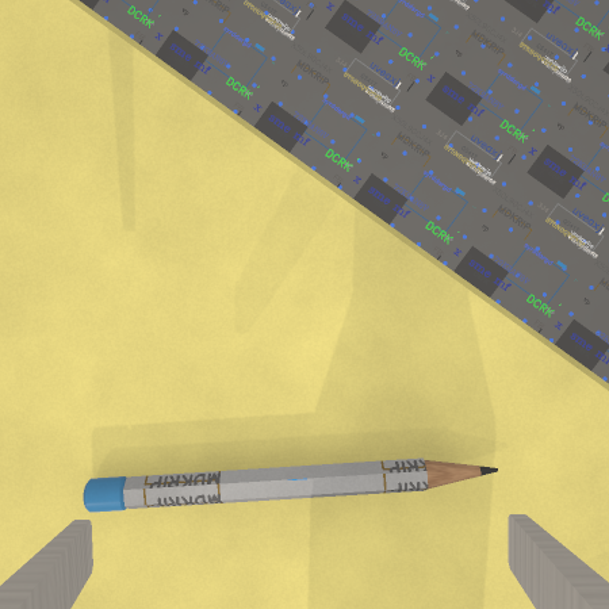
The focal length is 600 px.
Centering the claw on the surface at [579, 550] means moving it 8 cm to the right and 2 cm down.
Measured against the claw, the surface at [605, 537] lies right.
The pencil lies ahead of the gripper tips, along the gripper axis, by 3 cm.
